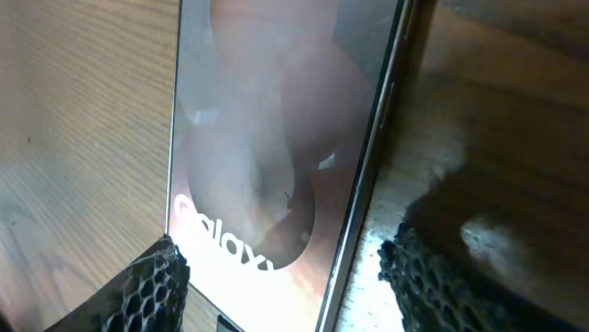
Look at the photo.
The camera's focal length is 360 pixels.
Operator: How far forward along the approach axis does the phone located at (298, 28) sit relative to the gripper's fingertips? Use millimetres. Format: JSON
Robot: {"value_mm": 21}
